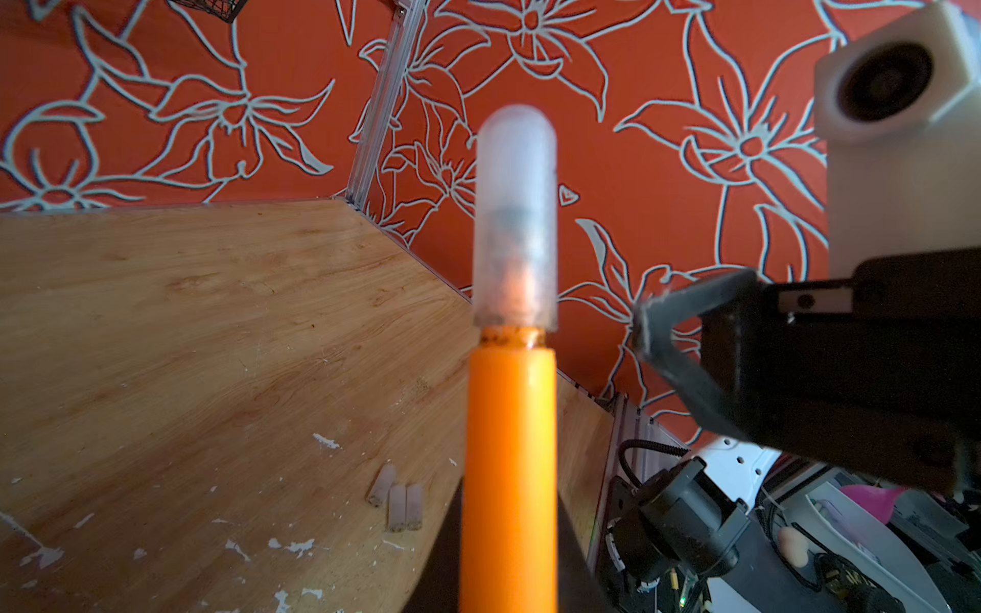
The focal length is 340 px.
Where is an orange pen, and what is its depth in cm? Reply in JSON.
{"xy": [509, 541], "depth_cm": 4.7}
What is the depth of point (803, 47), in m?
0.467
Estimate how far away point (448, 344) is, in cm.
56.3
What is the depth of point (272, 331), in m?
0.422
